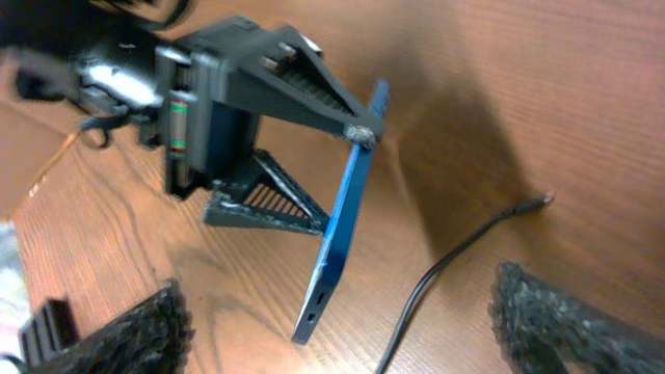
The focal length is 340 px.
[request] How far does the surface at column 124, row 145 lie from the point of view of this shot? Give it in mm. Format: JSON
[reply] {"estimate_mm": 588}
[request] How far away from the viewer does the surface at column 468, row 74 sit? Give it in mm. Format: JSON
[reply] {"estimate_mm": 323}
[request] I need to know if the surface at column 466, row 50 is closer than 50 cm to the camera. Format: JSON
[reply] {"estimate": true}
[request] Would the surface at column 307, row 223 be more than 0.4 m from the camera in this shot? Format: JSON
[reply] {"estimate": false}
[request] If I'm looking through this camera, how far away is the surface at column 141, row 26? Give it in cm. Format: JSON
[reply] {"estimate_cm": 19.1}
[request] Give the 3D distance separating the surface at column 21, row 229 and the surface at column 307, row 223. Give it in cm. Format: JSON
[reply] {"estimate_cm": 71.7}
